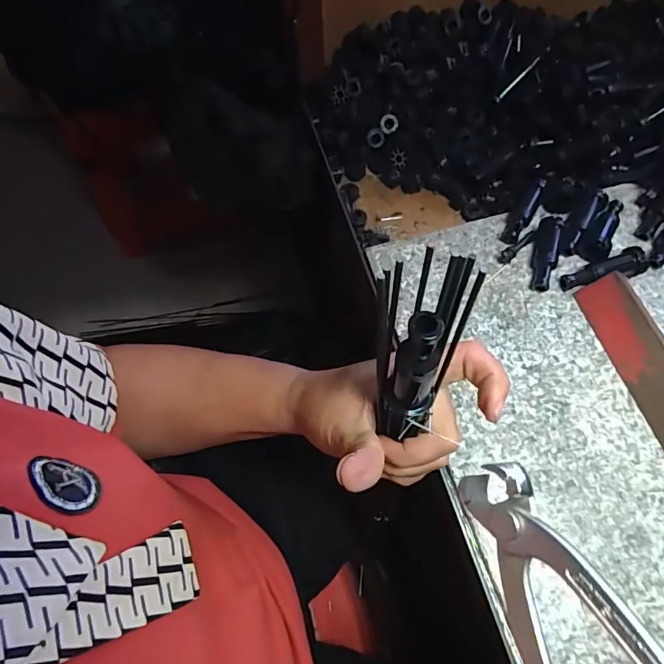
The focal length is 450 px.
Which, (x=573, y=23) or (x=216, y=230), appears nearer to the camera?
(x=573, y=23)

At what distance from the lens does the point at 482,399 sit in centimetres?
22.4

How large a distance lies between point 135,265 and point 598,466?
1427 millimetres

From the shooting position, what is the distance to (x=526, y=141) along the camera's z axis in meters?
0.454

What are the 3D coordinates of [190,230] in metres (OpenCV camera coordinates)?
(-0.429, -0.310, 1.372)

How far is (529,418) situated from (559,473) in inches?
1.66

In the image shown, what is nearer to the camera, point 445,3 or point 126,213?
point 445,3

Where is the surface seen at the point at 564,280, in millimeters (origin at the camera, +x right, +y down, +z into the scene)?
(195, -43, 380)

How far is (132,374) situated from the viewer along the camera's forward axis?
1.081ft

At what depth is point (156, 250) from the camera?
142.2 cm

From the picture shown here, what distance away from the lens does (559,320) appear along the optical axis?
372 mm

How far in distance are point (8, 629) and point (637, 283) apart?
0.465m

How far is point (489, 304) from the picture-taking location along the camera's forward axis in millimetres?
379

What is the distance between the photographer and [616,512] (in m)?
0.307

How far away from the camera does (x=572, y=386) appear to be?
1.136ft

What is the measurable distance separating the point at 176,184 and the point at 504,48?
1029mm

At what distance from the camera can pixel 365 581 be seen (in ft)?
1.867

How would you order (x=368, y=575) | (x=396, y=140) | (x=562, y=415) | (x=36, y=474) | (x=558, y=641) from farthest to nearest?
(x=368, y=575)
(x=396, y=140)
(x=562, y=415)
(x=558, y=641)
(x=36, y=474)

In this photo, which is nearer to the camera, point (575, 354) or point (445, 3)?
point (575, 354)

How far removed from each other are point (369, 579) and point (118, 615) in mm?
427

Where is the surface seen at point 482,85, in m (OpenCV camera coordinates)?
(0.154, -0.252, 0.462)

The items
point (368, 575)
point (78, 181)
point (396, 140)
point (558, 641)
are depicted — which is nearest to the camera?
point (558, 641)

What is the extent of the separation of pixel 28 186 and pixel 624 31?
4.719 feet
